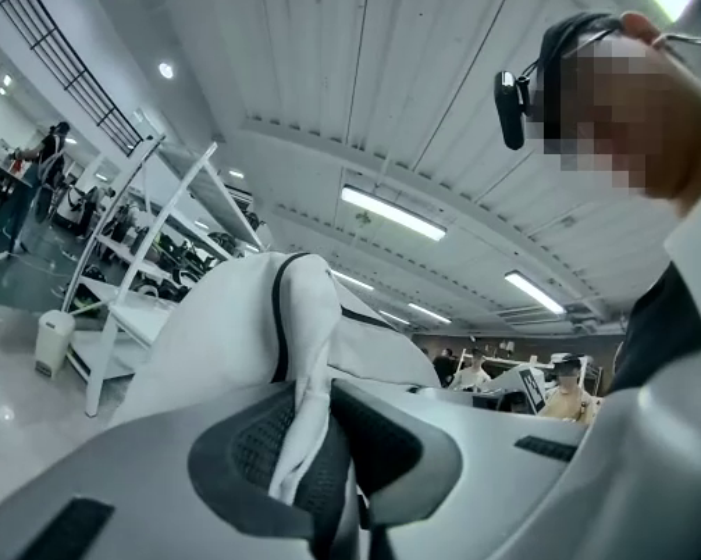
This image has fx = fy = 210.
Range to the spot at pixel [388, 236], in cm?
343.1 centimetres

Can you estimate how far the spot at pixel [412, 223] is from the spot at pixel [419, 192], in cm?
34.0 centimetres

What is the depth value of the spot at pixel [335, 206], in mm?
3168 millimetres

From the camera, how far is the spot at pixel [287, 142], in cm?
189.7 centimetres

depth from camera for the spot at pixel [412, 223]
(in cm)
221.3 centimetres

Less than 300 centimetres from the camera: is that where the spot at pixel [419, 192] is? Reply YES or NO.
YES

